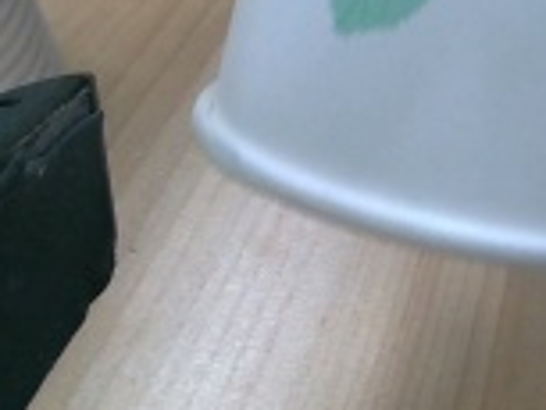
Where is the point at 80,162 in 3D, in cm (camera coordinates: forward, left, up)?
(9.2, 2.1, 0.5)

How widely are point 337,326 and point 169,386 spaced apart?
3.9cm

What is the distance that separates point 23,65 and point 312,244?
0.280ft

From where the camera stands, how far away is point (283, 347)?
0.183 meters

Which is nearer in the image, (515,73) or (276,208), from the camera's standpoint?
(515,73)

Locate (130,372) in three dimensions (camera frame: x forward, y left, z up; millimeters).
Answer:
(184, 30, -37)

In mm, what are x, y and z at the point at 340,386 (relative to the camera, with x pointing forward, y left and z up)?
(176, -16, -40)

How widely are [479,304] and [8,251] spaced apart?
0.417 ft

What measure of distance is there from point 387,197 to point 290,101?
0.015 meters

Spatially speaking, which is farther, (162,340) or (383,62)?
(162,340)

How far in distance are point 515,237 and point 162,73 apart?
0.175 m

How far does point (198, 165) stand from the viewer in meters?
0.216

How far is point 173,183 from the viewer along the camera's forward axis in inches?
8.41

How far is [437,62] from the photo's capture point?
77 mm

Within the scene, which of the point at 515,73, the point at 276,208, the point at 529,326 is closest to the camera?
the point at 515,73

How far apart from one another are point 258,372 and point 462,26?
0.120 meters

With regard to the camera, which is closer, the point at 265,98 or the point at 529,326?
the point at 265,98

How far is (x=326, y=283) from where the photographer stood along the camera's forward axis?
191mm

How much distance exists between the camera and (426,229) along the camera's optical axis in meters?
0.080

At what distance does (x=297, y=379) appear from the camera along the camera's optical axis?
0.178m

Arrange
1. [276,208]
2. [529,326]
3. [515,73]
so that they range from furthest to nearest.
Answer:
1. [276,208]
2. [529,326]
3. [515,73]

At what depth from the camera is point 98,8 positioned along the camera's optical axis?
0.848ft

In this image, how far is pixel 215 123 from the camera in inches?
3.68
